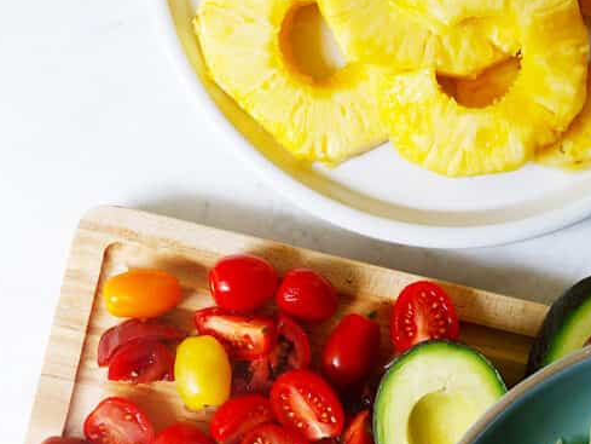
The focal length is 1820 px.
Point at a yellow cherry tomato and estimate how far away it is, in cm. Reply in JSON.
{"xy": [142, 293], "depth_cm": 73.2}
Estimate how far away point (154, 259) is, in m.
0.750
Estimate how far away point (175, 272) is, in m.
0.752
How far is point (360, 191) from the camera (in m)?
0.762
